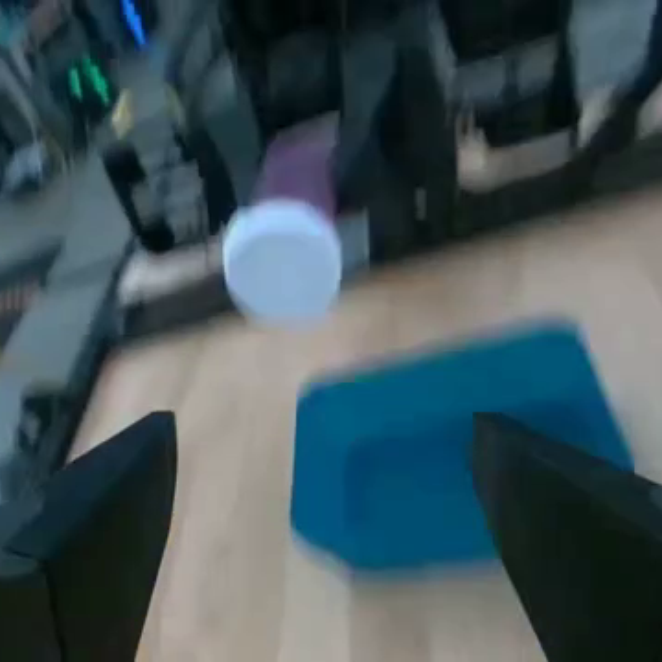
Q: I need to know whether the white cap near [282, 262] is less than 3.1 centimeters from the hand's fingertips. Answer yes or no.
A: No
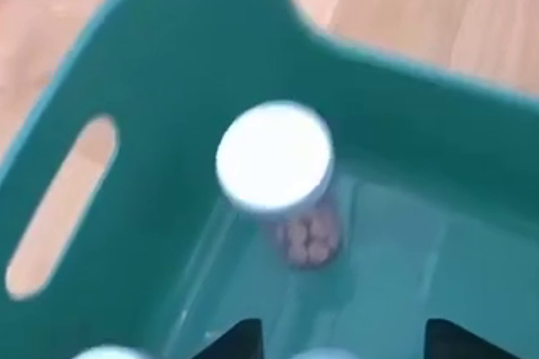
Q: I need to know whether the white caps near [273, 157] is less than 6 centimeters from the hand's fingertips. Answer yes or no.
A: Yes
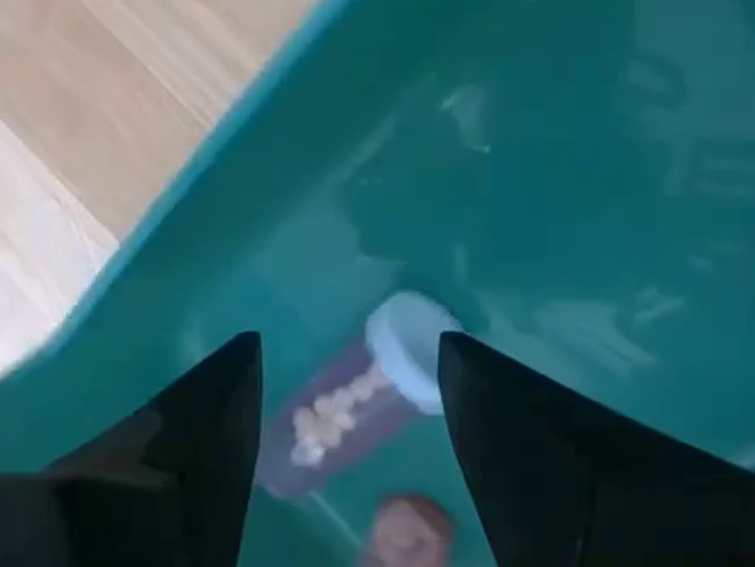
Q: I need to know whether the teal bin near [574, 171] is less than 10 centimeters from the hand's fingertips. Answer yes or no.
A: Yes
